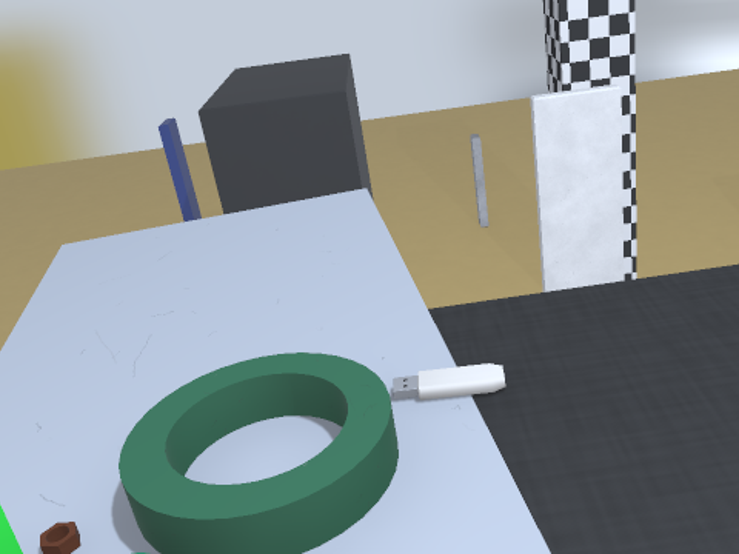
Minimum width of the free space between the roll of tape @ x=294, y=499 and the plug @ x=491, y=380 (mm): 11 millimeters
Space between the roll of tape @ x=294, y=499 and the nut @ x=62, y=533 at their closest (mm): 22 millimeters
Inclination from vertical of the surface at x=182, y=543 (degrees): 0 degrees
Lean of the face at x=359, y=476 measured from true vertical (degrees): 1 degree
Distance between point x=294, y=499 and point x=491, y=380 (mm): 118 millimeters
